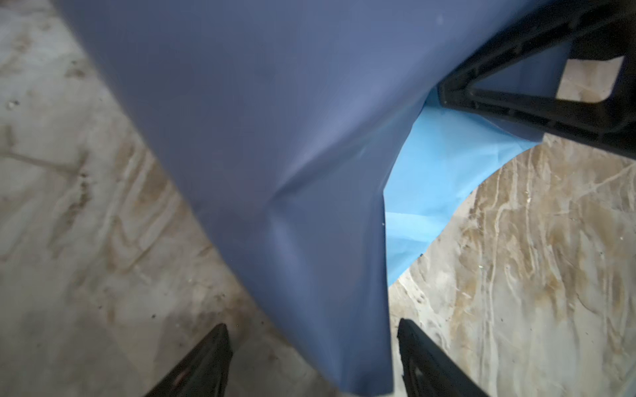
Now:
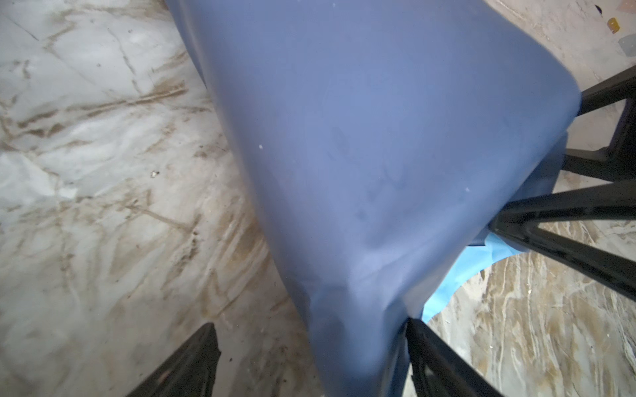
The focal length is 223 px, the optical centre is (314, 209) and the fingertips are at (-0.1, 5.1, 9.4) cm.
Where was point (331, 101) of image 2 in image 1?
out of view
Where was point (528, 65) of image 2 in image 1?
out of view
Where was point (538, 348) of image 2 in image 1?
[537, 261]
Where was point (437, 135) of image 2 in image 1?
out of view
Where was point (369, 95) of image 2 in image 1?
out of view
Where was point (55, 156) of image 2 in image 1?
out of view
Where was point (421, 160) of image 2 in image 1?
out of view
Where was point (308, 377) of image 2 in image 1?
[255, 324]
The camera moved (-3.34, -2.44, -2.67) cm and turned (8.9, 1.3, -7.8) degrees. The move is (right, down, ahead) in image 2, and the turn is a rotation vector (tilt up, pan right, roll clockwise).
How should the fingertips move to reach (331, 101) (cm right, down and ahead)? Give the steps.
In image 1: out of view, so can't triangulate
Depth by eye ≈ 7.5 cm
Right of the camera ≈ 0.6 cm
Down from the camera ≈ -3.4 cm
From the fingertips = (right, down, depth) - fingertips = (0.6, -3.4, 7.5) - (-0.1, 5.1, 9.4) = (0.7, -8.5, -1.9) cm
If I closed now, would that point be between the fingertips? no
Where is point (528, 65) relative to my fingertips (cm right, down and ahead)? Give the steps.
In image 1: out of view, so can't triangulate
Depth by eye ≈ 9.9 cm
Right of the camera ≈ 9.6 cm
Down from the camera ≈ -6.0 cm
From the fingertips = (right, down, depth) - fingertips = (9.6, -6.0, 9.9) - (-0.1, 5.1, 9.4) = (9.7, -11.1, 0.5) cm
If I closed now, would that point be between the fingertips? no
